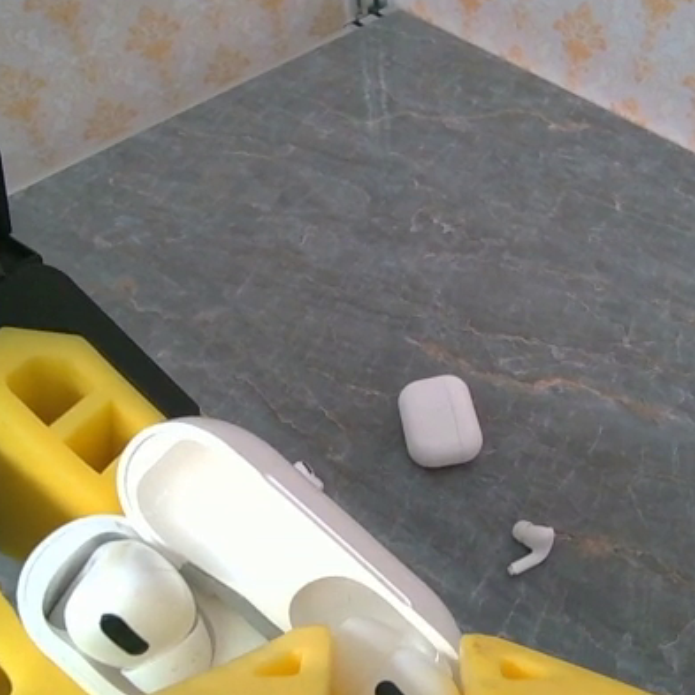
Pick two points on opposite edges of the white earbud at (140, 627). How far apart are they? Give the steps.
True span ~ 1.4 cm
Edge pixels: (114, 666), (177, 572)
Span in pixels = sqrt((177 - 114)**2 + (666 - 572)**2) = 113 px
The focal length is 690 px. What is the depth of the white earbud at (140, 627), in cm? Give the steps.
Depth = focal length * true span / span in pixels = 690 * 1.4 / 113 = 8.5 cm
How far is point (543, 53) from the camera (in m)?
0.67
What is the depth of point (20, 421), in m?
0.10
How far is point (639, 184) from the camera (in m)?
0.56
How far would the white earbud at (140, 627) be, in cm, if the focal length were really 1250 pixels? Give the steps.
Depth = focal length * true span / span in pixels = 1250 * 1.4 / 113 = 15.5 cm
